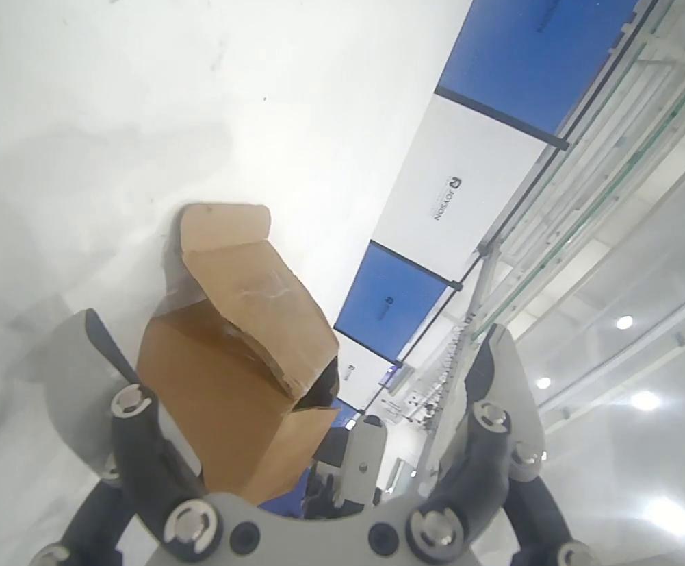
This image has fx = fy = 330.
Q: For the spot at pixel (3, 218) and the spot at pixel (660, 502), which is farther from the camera?
[A] the spot at pixel (660, 502)
[B] the spot at pixel (3, 218)
A: [A]
Q: camera distance: the spot at pixel (548, 287) less than the spot at pixel (651, 143)?
[A] Yes
[B] No
A: [B]
Q: Which is closest to the camera between the spot at pixel (457, 59) and the spot at pixel (610, 518)?
[A] the spot at pixel (610, 518)
[B] the spot at pixel (457, 59)
A: [B]
Q: Can you estimate how far the spot at pixel (610, 518) is from the spot at pixel (457, 59)?
[A] 5.15 meters
[B] 10.98 meters
A: [A]
Q: What's the z-distance of the spot at pixel (391, 358) from the camera?
[A] 5.65 meters
[B] 3.94 meters
A: [B]
Q: How far apart are the spot at pixel (391, 358) and the spot at pixel (651, 143) in real space, point to point?
[A] 2.05 meters
[B] 4.20 meters
[C] 8.61 meters
[D] 17.64 meters
A: [B]
Q: Could you work out the distance between the spot at pixel (3, 218) and the spot at pixel (548, 287)?
[A] 6.35 meters
[B] 4.42 meters
[C] 9.12 meters
[D] 13.10 meters
A: [A]
